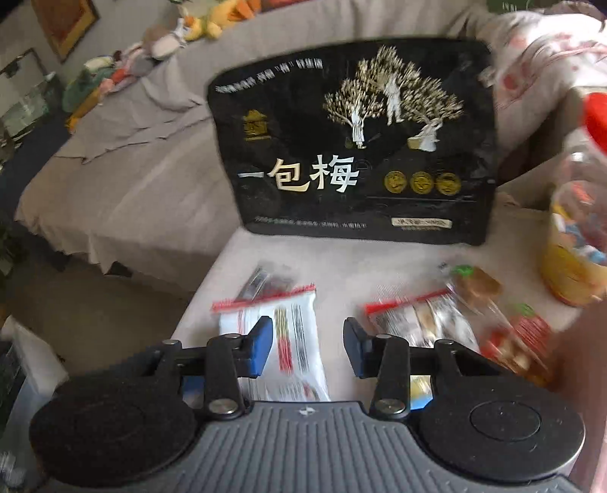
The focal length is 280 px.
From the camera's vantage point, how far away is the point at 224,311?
0.685 ft

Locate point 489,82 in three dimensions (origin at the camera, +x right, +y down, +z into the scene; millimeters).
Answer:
(122, -117, 135)

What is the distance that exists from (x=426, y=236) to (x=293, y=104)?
0.485ft

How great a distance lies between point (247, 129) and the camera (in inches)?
8.78

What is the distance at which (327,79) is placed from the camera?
17.4cm

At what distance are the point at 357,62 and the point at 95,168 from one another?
1.451m

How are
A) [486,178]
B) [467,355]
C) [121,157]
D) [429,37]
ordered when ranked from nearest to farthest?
[467,355] → [429,37] → [486,178] → [121,157]

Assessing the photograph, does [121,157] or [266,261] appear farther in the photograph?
[121,157]

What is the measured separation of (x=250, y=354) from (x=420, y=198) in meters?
0.170

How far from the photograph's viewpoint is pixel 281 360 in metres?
0.186

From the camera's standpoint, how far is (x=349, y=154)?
0.671ft

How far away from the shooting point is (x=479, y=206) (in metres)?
0.183

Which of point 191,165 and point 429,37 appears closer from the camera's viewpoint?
point 429,37

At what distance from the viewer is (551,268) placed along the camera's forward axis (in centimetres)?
15.5

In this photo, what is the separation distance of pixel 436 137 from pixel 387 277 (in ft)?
0.378

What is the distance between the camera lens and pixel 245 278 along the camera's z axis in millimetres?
266

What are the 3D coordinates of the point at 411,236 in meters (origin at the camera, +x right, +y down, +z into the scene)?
(0.086, -0.015, 0.223)
